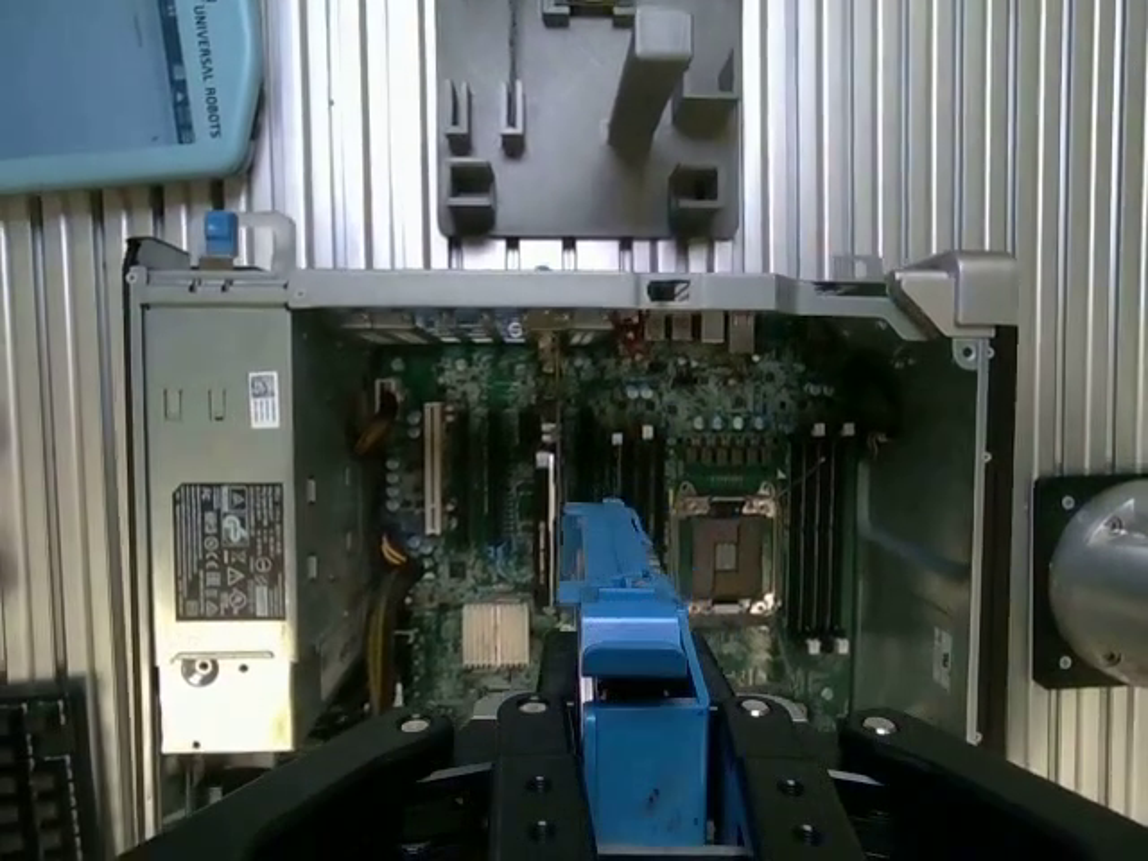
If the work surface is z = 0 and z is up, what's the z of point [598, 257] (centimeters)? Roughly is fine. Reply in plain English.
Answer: It's 0 centimeters up.
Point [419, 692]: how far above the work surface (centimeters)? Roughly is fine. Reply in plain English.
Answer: It's 2 centimeters up.
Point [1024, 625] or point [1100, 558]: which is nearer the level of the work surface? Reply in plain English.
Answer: Point [1024, 625] is lower.
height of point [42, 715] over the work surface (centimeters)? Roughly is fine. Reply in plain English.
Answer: Its height is 3 centimeters.
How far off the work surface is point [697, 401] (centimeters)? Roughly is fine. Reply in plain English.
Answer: Its height is 2 centimeters.
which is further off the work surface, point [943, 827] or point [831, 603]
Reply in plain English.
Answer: It's point [943, 827].
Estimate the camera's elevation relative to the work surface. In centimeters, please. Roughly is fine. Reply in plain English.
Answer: It's 50 centimeters up.
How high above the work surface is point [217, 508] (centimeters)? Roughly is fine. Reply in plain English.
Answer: It's 17 centimeters up.
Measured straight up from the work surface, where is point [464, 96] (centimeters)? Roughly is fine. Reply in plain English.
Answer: Its height is 3 centimeters.
